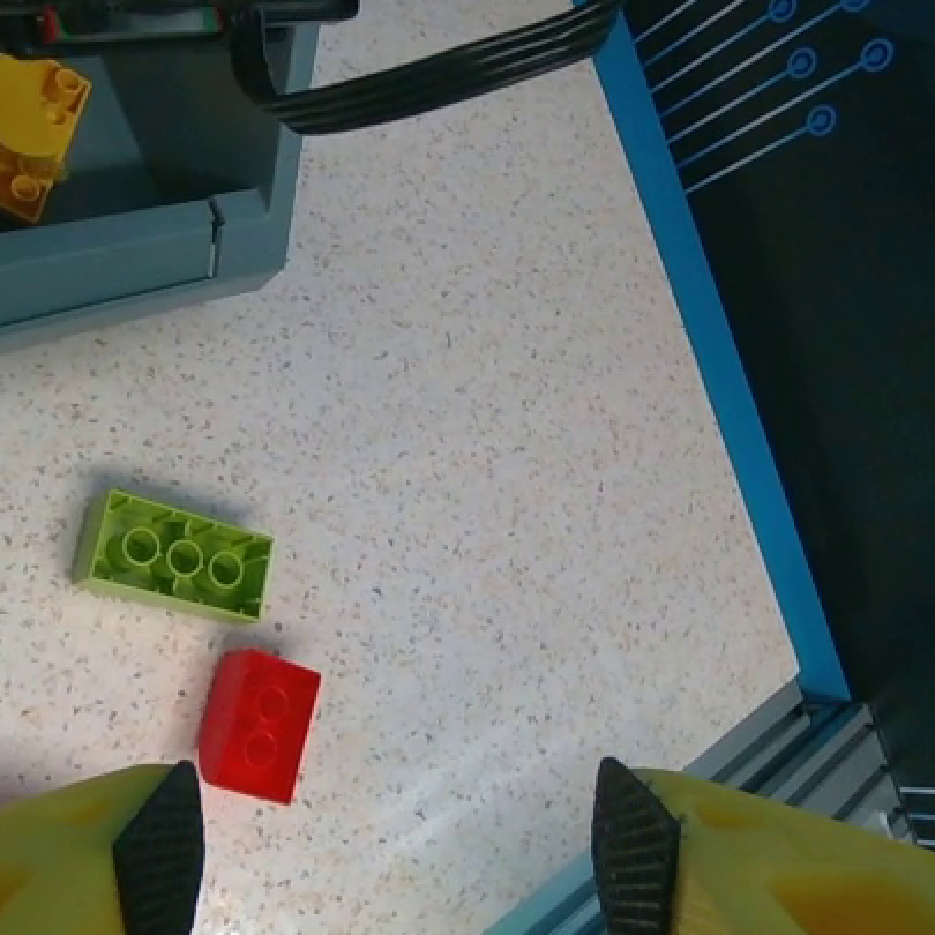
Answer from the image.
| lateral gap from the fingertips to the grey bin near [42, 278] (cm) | left 11 |
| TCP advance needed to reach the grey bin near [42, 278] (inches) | 8 |
